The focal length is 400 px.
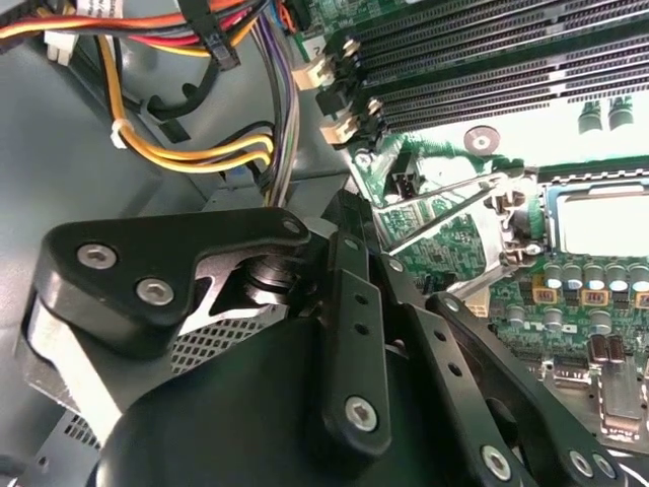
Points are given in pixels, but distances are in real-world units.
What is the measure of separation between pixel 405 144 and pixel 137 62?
12.0cm

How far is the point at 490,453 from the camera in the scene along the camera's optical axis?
0.217 ft

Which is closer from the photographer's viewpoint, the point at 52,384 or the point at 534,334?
the point at 52,384

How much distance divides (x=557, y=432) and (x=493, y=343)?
0.03 metres

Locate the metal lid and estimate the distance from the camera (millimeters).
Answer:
[606,221], 134 millimeters

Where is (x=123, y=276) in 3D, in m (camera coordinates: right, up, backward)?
(-0.036, -0.006, -0.072)

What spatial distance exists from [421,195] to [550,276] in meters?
0.07

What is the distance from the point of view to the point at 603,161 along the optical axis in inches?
5.00

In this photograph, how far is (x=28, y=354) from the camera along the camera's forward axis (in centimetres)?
8.2

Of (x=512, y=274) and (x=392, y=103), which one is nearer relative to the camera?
(x=392, y=103)

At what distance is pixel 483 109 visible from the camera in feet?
0.39

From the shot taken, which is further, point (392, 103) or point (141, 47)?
point (141, 47)

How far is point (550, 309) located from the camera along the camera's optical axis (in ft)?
0.63

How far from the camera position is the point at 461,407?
0.07 m

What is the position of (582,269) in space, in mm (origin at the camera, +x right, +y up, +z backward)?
(107, -11, -164)

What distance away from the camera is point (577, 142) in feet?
0.41

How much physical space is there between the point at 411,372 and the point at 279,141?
95mm

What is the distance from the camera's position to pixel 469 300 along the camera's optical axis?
0.637 ft
